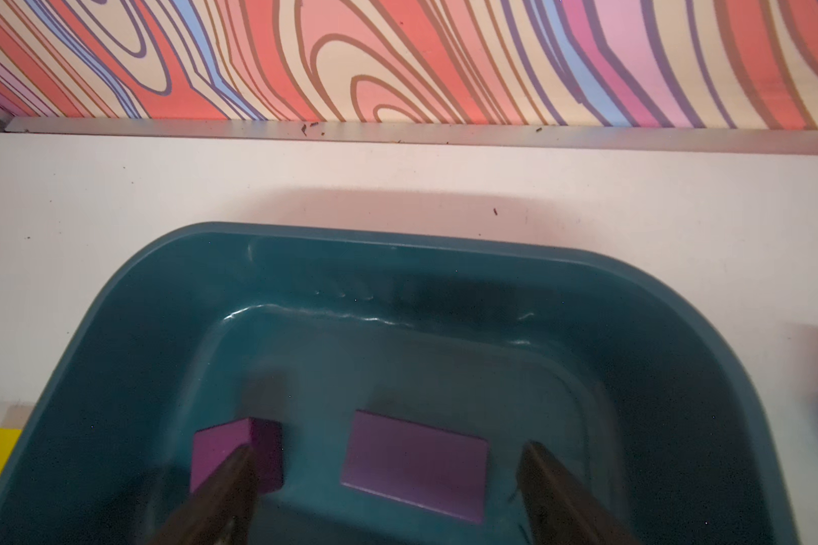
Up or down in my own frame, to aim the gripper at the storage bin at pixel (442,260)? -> up
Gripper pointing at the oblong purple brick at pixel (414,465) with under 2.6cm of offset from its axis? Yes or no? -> no
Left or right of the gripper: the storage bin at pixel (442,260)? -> right
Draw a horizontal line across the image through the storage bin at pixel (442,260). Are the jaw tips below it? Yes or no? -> yes
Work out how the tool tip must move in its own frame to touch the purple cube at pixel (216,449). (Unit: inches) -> 3.0in to the left, 1.9in down and 1.6in forward
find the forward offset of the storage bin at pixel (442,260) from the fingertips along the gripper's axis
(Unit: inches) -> roughly 2.5in
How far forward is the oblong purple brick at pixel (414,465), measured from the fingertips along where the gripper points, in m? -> roughly 0.033m
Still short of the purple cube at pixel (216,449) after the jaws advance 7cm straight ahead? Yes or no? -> no
